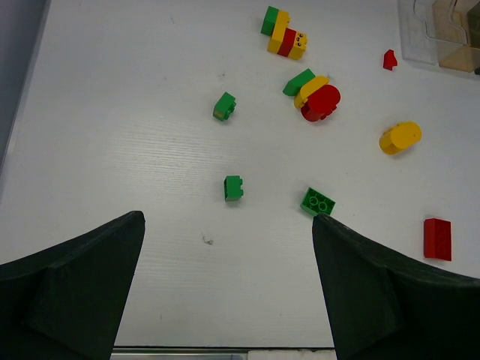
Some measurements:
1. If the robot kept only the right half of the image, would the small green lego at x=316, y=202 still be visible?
yes
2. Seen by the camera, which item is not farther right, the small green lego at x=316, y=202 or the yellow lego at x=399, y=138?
the small green lego
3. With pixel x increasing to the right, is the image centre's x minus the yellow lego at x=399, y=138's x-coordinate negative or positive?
negative
